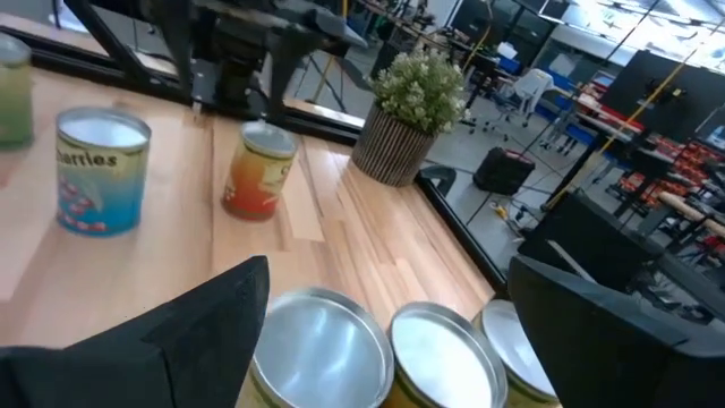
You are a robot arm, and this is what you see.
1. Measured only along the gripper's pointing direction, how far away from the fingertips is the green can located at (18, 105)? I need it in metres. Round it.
0.28
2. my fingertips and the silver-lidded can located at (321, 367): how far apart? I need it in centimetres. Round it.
8
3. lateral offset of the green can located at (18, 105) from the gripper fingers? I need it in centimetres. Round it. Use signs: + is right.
-35
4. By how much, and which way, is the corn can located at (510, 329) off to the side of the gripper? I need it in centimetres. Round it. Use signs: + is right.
9
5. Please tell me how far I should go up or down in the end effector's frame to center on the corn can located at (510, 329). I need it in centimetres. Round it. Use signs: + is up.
-10
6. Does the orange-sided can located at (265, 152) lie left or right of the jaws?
left
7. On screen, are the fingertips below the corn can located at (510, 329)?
no
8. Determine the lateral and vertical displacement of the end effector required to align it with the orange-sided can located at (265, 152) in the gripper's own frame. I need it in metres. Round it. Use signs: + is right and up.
(-0.11, -0.03)
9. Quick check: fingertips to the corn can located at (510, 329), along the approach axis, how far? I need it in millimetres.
97
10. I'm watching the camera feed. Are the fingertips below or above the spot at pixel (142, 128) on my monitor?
below
